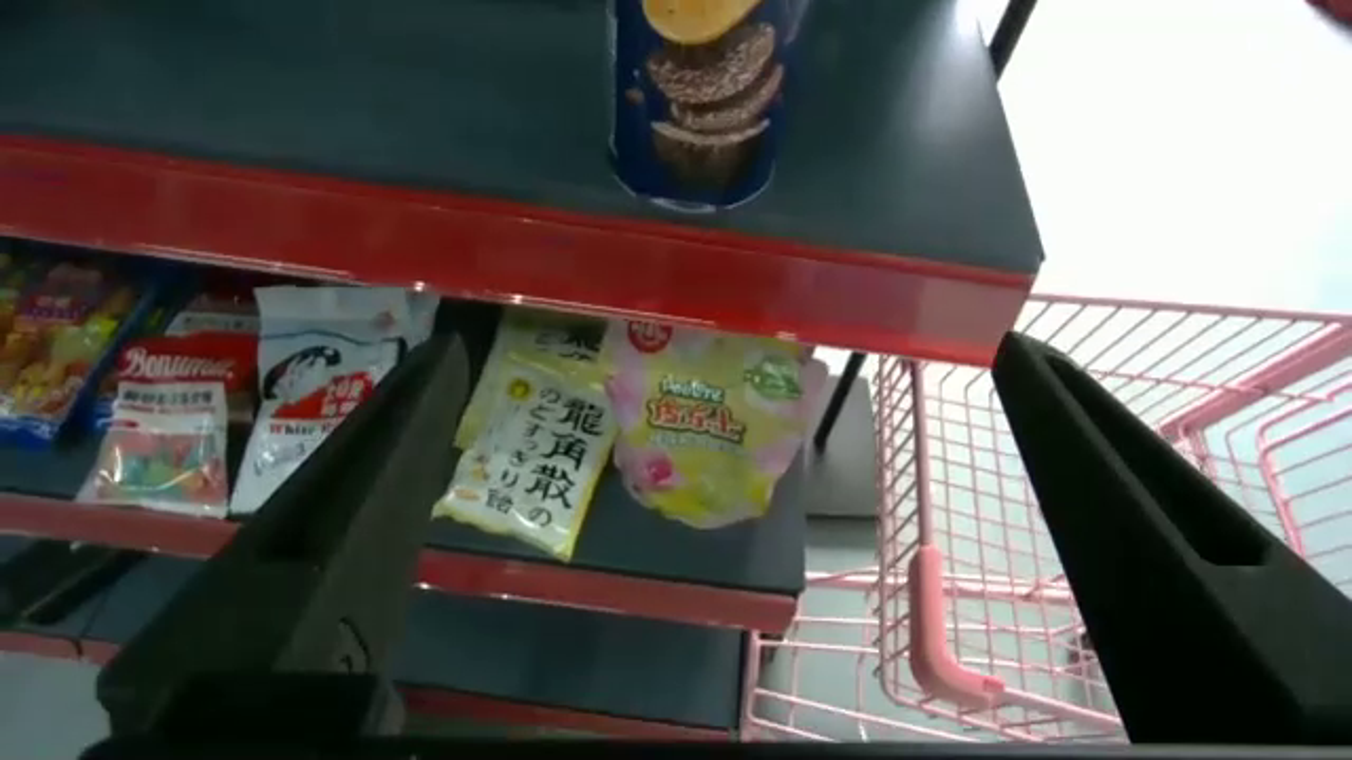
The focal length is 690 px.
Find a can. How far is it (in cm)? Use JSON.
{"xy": [698, 49], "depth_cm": 19.8}
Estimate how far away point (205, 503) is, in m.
0.61
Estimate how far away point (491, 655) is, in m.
0.93
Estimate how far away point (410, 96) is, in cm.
28.2
